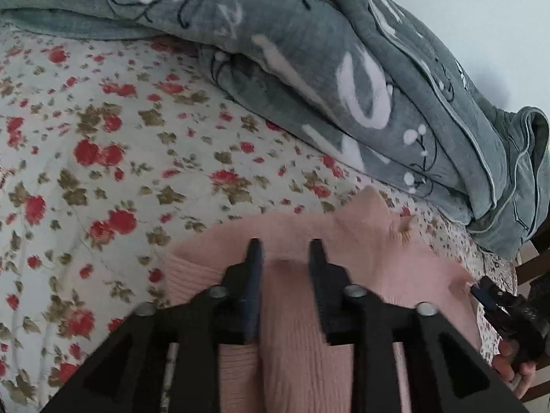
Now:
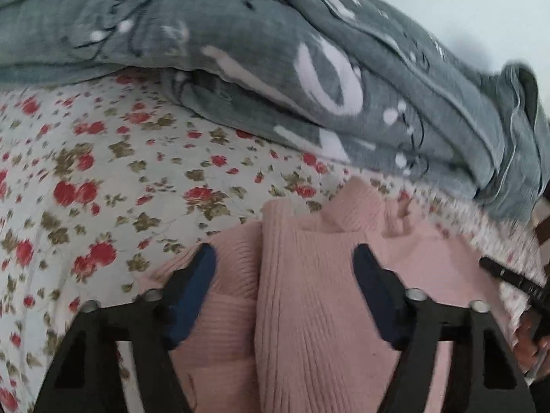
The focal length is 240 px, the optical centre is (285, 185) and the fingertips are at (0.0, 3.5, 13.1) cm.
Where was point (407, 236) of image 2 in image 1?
[405, 250]
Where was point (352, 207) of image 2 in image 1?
[362, 215]
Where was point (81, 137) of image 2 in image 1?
[110, 97]
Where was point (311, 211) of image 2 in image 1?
[324, 211]
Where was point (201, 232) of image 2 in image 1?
[222, 214]
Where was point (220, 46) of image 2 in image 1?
[272, 37]
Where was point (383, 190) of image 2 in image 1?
[389, 203]
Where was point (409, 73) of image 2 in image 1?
[435, 99]
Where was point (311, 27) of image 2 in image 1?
[356, 38]
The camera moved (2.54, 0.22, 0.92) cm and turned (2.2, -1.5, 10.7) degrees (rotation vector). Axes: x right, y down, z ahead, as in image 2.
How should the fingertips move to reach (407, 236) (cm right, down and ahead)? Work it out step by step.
Match in image 1: (405, 250)
Lens distortion: too large to triangulate
Depth ≈ 22.4 cm
Right of the camera ≈ 12.8 cm
Down from the camera ≈ 5.3 cm
From the fingertips = (right, down, depth) - fingertips = (12.8, 5.3, 22.4) - (0.0, 3.5, 13.1) = (12.8, 1.8, 9.3) cm
Between the fingers? no
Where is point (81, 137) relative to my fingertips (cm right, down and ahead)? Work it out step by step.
Match in image 1: (110, 97)
Lens distortion: too large to triangulate
Depth ≈ 16.1 cm
Right of the camera ≈ -19.1 cm
Down from the camera ≈ -4.5 cm
From the fingertips = (right, down, depth) - fingertips = (-19.1, -4.5, 16.1) - (0.0, 3.5, 13.1) = (-19.1, -8.0, 3.0) cm
Between the fingers? no
